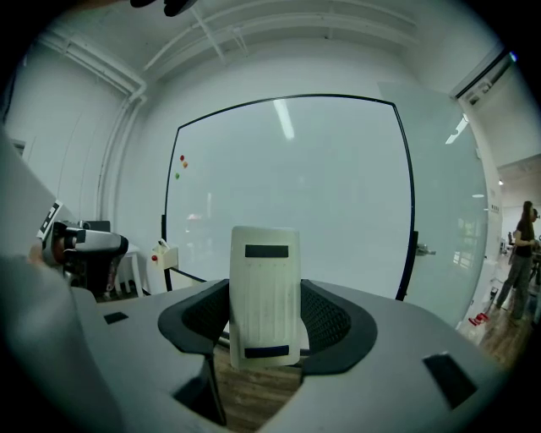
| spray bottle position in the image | Can't see any spray bottle. |
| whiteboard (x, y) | x=287, y=177 |
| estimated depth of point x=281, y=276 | 9.5 cm. |
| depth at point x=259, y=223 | 48.2 cm. |
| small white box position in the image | x=165, y=254 |
